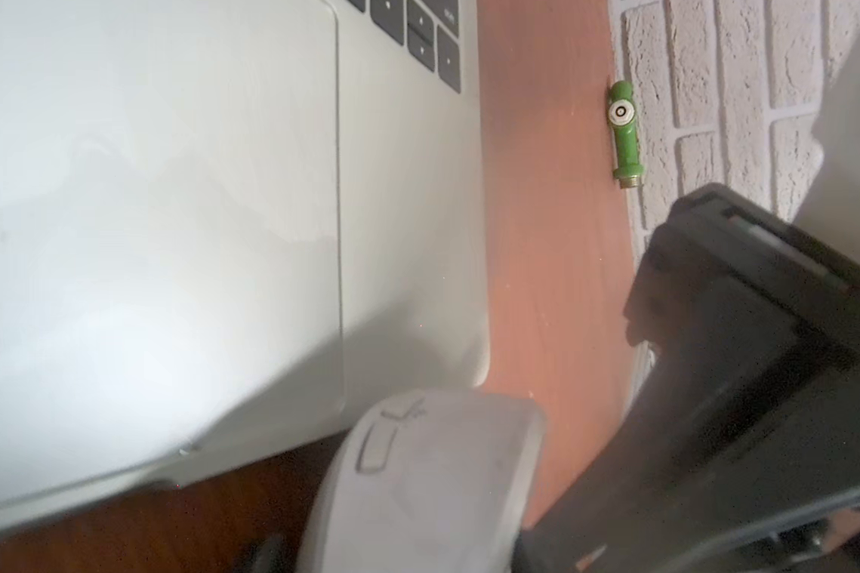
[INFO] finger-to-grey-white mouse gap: 0.019 m.
